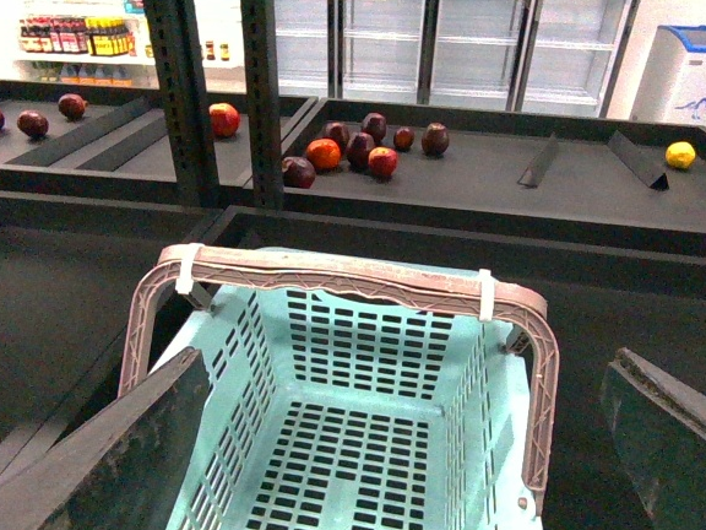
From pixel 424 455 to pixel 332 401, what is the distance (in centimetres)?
12.9

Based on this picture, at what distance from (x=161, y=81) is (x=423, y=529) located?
2.498ft

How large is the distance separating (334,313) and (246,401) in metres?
0.134

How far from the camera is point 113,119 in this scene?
1538mm

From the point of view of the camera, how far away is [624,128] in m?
1.461

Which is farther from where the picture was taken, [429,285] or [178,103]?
[178,103]

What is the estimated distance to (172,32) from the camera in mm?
763

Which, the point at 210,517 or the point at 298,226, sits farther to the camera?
the point at 298,226

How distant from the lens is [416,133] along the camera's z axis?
1.541 meters

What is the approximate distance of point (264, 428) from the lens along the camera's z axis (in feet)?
1.854

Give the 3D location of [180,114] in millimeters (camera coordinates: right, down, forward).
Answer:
(-296, -258, 837)

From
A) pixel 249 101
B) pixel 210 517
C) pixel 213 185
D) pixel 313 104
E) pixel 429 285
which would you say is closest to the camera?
pixel 429 285

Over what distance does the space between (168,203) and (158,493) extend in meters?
1.007

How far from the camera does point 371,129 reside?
4.593 feet

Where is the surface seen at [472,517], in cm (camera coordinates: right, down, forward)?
(9.5, 19.9, 38.6)

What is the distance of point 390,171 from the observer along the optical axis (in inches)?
48.15

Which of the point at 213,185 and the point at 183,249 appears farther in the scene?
the point at 213,185

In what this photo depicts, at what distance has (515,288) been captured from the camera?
0.300 metres

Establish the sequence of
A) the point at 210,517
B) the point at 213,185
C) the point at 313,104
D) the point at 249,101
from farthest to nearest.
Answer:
the point at 313,104
the point at 213,185
the point at 249,101
the point at 210,517

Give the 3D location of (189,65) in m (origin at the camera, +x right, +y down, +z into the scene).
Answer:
(-0.277, -0.337, 0.822)

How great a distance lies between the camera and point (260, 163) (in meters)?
0.872

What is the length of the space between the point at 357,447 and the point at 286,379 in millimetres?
126

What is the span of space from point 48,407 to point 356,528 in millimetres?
342
